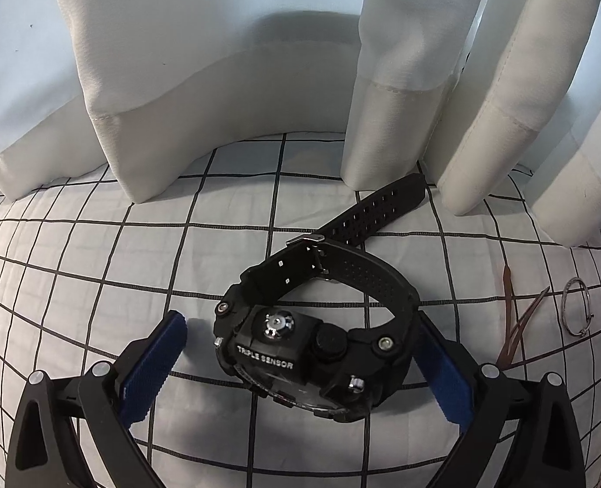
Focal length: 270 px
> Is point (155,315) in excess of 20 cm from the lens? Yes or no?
no
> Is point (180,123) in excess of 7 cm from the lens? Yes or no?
yes
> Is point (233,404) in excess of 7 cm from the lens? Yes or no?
yes
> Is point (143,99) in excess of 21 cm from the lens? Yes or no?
no
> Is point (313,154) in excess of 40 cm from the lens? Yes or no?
no
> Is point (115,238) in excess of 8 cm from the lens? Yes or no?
yes
